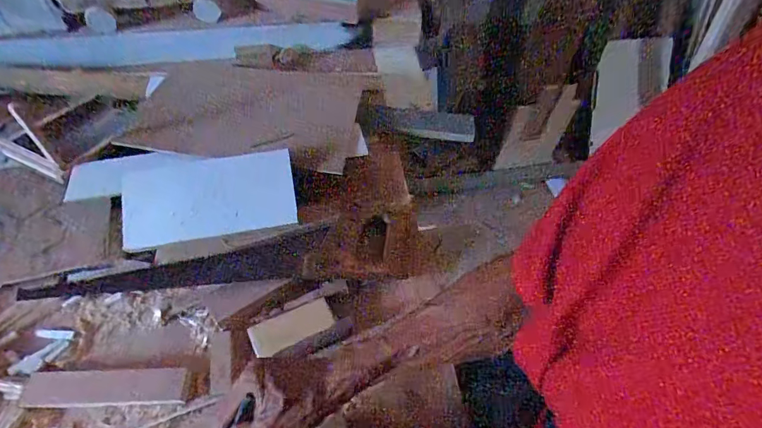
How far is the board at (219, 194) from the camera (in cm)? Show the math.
Endpoints: (121, 213), (293, 183)
True span ≈ 23.5 cm
Apparent span = √((293 - 121)² + (213 - 183)²) = 175 px
Focal length ≈ 430 px
Depth = focal length × true span / apparent span = 430 × 23.5 / 175 = 57.7 cm
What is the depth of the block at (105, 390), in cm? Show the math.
Endpoints: (22, 391), (188, 384)
True span ≈ 18.7 cm
Apparent span = √((188 - 22)² + (391 - 384)²) = 166 px
Depth = focal length × true span / apparent span = 430 × 18.7 / 166 = 48.4 cm
